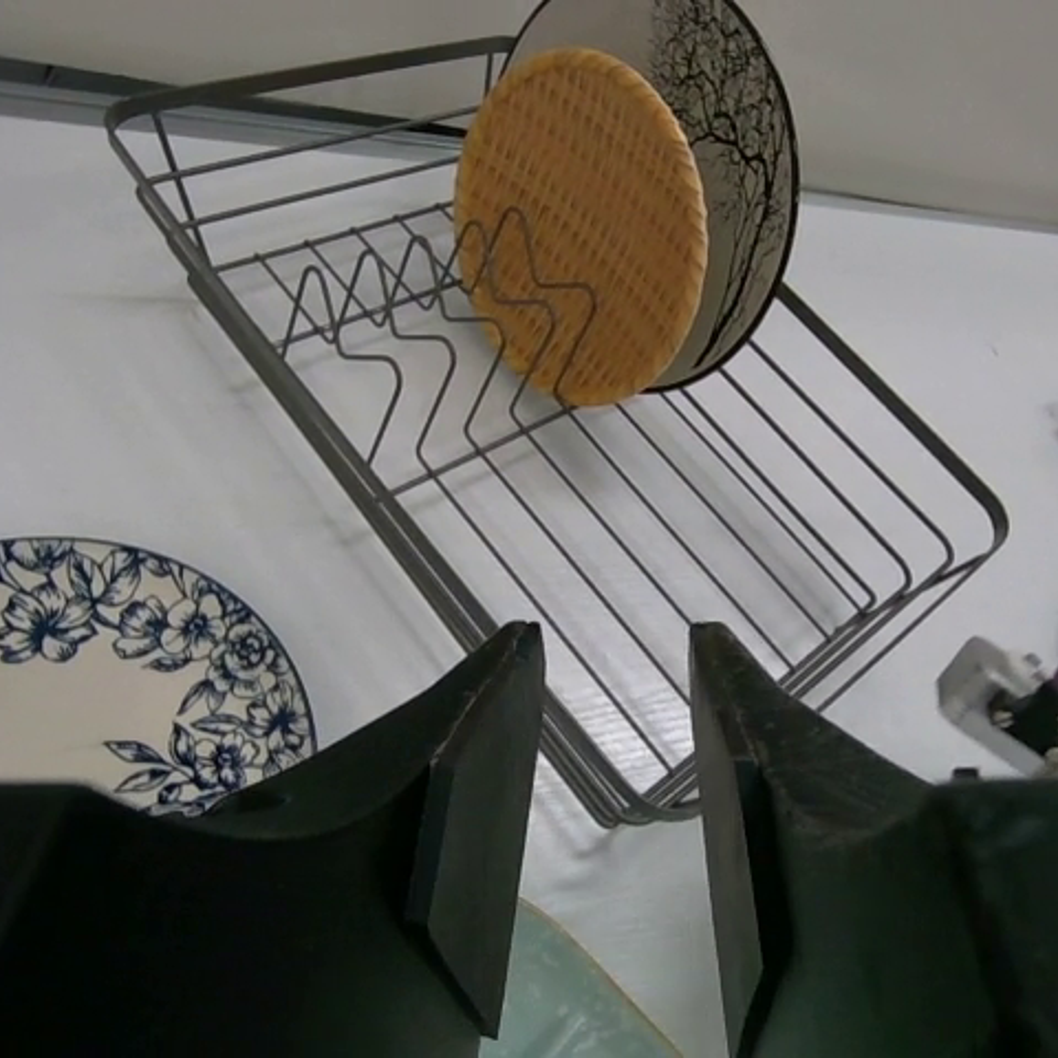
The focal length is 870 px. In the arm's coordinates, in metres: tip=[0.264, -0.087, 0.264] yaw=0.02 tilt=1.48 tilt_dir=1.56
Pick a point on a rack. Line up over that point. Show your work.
Rack: at (730, 497)
Where the gripper would land: (454, 911)
Error right in the image: about 0.135 m
Error up in the image: about 0.237 m
Image right, in the arm's axes = (cos(yaw), sin(yaw)) = (cos(0.02), sin(0.02)) = (1.000, 0.020)
Image up, in the arm's axes = (-sin(yaw), cos(yaw)) = (-0.020, 1.000)
Move = error right * image right + error up * image up = 0.135 * (1.000, 0.020) + 0.237 * (-0.020, 1.000) = (0.130, 0.240) m
Target = tip + move = (0.264, -0.087) + (0.130, 0.240) = (0.394, 0.153) m
Distance to move = sqrt(0.130^2 + 0.240^2) = 0.273 m
Lined up before the move (within 0.02 m)? 0.273 >= 0.02, so no
